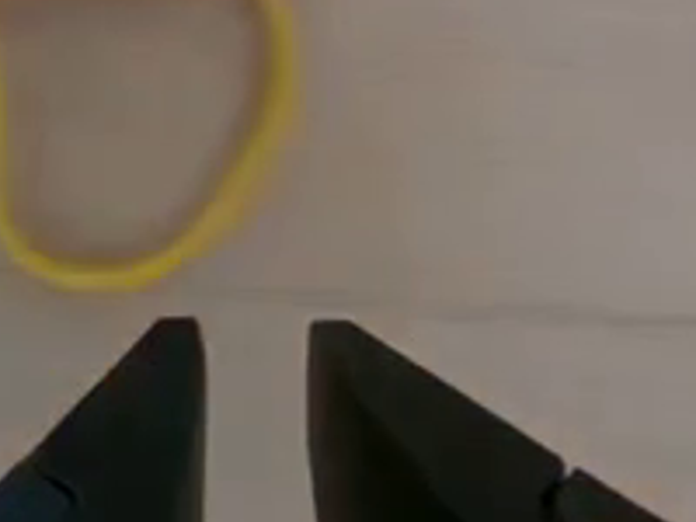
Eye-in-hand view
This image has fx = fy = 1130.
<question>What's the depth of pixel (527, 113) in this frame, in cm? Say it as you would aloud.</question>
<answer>fourteen centimetres</answer>
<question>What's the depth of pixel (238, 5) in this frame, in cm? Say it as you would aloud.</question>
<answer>thirteen centimetres</answer>
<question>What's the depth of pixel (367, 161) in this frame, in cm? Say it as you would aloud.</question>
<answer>fourteen centimetres</answer>
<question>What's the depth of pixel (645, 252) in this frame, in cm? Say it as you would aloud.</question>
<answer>fifteen centimetres</answer>
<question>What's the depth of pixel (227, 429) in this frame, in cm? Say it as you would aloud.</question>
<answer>fourteen centimetres</answer>
